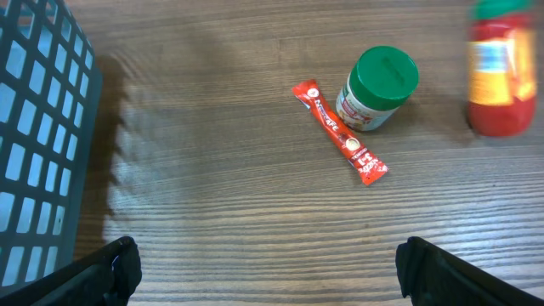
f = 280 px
Give the depth of the spot at pixel 70,141 relative to the camera. (Unit: centimetres) Reply in plain English.
Maybe 27.4 cm.
At what distance from the camera does the spot at pixel 232,90 appear? (Unit: centimetres) Reply in plain English.
Estimated at 36.5 cm.
Camera distance of the spot at pixel 390,38? (Unit: centimetres) Reply in plain English.
40.2 cm or so.
depth of the spot at pixel 248,243
(Unit: centimetres) Reply in plain English.
The camera is 30.6 cm from the spot at pixel 248,243.
Compute the depth difference, the spot at pixel 490,243 minus the spot at pixel 490,282. (Unit: centimetres) Reply in plain English.
The spot at pixel 490,243 is 25.2 cm farther back.
Determine whether the spot at pixel 202,207 is positioned at a distance of less than 20 cm from the camera. Answer yes or no.
No
How far from the spot at pixel 248,243 is the spot at pixel 490,282? (Unit: centimetres) Reply in plain English.
Approximately 26.5 cm.
